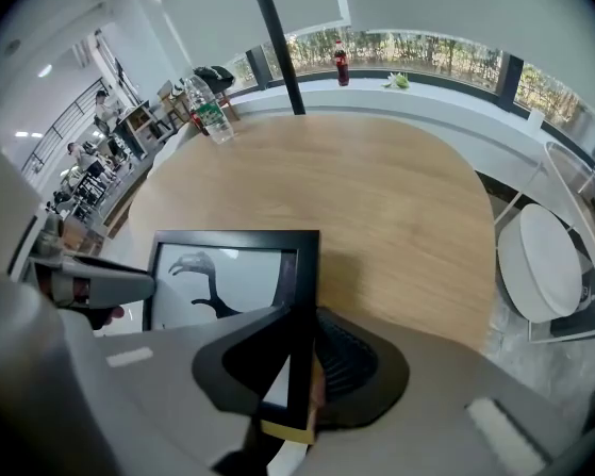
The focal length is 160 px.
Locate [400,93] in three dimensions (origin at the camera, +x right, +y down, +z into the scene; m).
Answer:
(0.435, -0.611, 0.451)

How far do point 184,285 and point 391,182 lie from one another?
0.846ft

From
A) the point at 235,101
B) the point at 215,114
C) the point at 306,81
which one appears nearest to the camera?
the point at 215,114

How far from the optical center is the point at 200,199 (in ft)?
0.905

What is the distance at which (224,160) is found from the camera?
331mm

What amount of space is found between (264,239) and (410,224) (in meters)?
0.146

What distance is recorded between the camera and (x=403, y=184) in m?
0.169

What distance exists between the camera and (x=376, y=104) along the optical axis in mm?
564

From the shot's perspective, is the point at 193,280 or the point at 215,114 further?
the point at 215,114

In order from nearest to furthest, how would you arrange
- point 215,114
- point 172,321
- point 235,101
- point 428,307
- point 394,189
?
point 428,307, point 172,321, point 394,189, point 215,114, point 235,101

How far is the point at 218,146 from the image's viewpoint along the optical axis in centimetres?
39.3

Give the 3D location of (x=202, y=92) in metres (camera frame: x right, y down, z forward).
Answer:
(-0.238, -0.352, 0.274)

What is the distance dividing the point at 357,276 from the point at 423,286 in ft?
0.199

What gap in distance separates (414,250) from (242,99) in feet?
5.328

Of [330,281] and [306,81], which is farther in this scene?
[306,81]

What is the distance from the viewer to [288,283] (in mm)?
118

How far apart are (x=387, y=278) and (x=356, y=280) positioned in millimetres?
29

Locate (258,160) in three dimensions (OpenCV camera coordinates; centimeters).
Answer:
(-7.6, -14.7, 28.2)

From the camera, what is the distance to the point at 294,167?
23.9 centimetres

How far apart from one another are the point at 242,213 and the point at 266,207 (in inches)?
1.51

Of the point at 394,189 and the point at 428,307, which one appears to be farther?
the point at 394,189

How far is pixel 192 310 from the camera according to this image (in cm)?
13.0

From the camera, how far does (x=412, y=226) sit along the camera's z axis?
144mm
